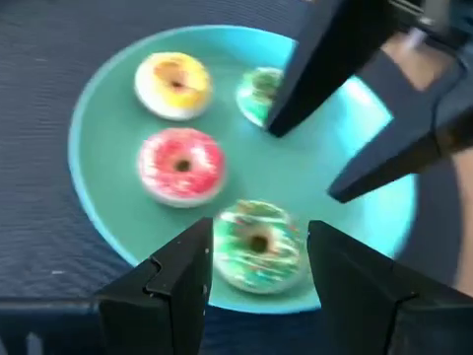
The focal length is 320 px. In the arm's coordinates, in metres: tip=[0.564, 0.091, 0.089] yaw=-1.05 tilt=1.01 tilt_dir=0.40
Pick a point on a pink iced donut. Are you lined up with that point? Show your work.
Pink iced donut: at (180, 159)
Spot straight below the gripper: (241, 283)
Offset right in the image ≈ -0.035 m
Offset up in the image ≈ 0.068 m
Image right, in the arm's axes = (cos(yaw), sin(yaw)) = (cos(-1.05), sin(-1.05)) = (0.498, -0.867)
Image up, in the arm's axes = (-sin(yaw), cos(yaw)) = (0.867, 0.498)
Move = offset right × image right + offset up × image up = -0.035 × (0.498, -0.867) + 0.068 × (0.867, 0.498) = (0.042, 0.064) m
Goal = tip + move = (0.564, 0.091) + (0.042, 0.064) = (0.606, 0.155) m
Distance to move = √(0.042² + 0.064²) = 0.077 m
Lined up (within 0.02 m)? 0.077 ≥ 0.02, so no
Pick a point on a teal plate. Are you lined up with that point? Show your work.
Teal plate: at (283, 169)
Spot straight below the gripper: (241, 283)
Offset right in the image ≈ 0.030 m
Offset up in the image ≈ 0.080 m
Image right, in the arm's axes = (cos(yaw), sin(yaw)) = (cos(-1.05), sin(-1.05)) = (0.498, -0.867)
Image up, in the arm's axes = (-sin(yaw), cos(yaw)) = (0.867, 0.498)
Move = offset right × image right + offset up × image up = 0.030 × (0.498, -0.867) + 0.080 × (0.867, 0.498) = (0.084, 0.014) m
Goal = tip + move = (0.564, 0.091) + (0.084, 0.014) = (0.648, 0.105) m
Distance to move = √(0.084² + 0.014²) = 0.085 m
Lined up (within 0.02 m)? 0.085 ≥ 0.02, so no
